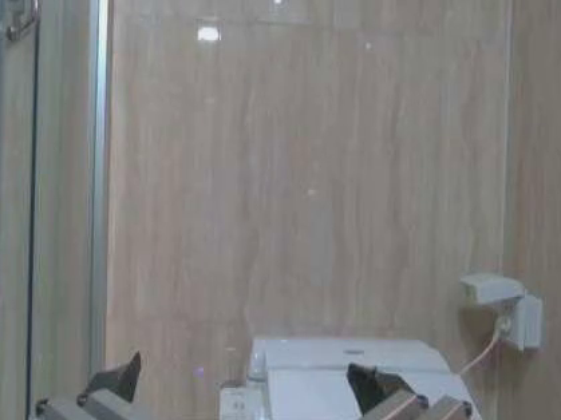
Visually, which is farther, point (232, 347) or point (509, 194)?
point (509, 194)

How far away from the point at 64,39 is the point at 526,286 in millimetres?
1142

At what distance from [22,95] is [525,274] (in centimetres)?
115.2

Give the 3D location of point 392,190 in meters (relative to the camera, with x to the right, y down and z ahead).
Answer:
(0.283, -0.036, 1.177)

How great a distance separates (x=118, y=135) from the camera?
107.0 cm

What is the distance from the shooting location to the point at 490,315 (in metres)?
1.17

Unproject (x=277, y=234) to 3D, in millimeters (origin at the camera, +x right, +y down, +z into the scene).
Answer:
(-13, 48, 1115)

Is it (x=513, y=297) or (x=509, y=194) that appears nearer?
(x=513, y=297)

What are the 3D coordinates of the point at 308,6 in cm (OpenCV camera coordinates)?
(6.6, -39.6, 116.8)

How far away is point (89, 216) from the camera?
1013mm

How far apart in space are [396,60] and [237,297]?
24.54 inches

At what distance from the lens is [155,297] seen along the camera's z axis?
104.1cm

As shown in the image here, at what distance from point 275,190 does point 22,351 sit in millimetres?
643

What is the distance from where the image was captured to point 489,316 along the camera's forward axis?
1.17 meters

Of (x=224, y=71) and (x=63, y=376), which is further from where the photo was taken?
(x=224, y=71)

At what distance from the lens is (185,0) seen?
3.683 ft

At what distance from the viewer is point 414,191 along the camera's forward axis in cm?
118.5

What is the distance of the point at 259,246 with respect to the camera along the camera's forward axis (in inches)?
43.39

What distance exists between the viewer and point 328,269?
1.13m

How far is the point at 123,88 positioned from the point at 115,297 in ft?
1.30

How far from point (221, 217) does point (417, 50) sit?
0.61 metres
